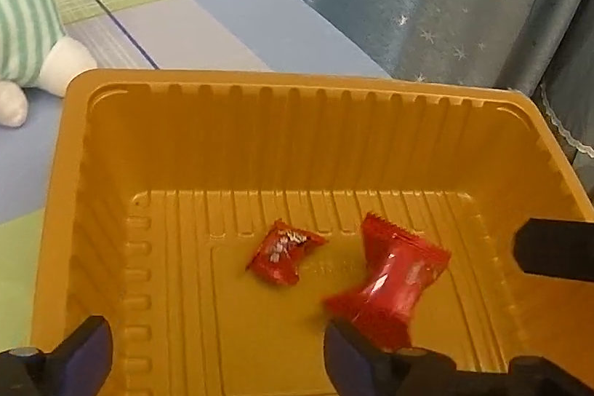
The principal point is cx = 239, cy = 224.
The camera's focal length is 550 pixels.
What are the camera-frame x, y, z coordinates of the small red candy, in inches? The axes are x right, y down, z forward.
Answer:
[1.2, 1.0, 10.5]
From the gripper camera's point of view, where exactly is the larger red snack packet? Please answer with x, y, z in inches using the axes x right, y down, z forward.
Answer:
[3.1, 1.7, 9.5]
